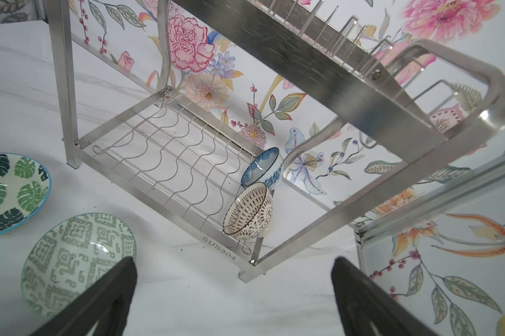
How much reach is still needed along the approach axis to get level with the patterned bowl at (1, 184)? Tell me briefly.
0.191 m from the fingertips.

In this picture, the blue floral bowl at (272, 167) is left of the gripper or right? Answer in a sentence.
It's right for the blue floral bowl at (272, 167).

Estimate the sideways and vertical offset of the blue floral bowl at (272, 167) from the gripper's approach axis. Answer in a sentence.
Move the gripper 0.089 m right and 0.125 m down.

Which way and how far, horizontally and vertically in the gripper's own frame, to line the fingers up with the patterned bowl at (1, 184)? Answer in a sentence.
The alignment correction needed for the patterned bowl at (1, 184) in gripper coordinates is 0.345 m left and 0.087 m down.

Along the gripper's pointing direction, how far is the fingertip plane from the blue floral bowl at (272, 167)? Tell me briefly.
Approximately 0.300 m.

